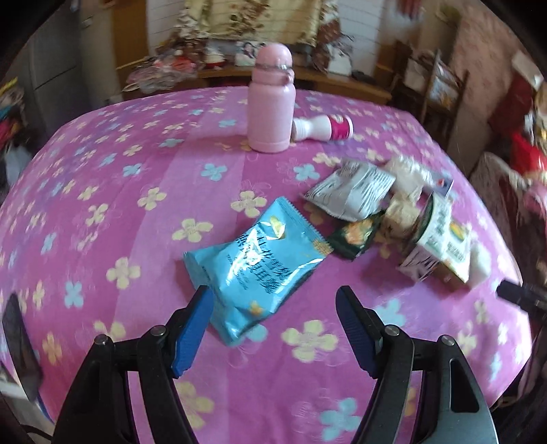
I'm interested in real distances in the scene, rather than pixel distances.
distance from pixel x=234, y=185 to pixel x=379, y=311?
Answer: The 3D distance between pixel x=234, y=185 and pixel x=379, y=311 comes to 21.8 centimetres.
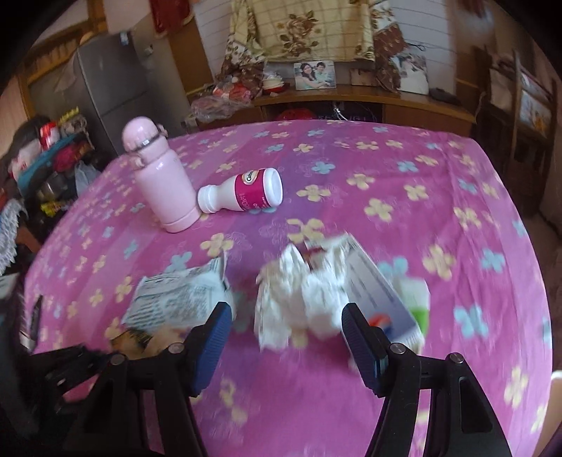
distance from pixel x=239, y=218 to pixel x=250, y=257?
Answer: The 3D distance between pixel x=239, y=218 and pixel x=250, y=257 comes to 7.2 centimetres.
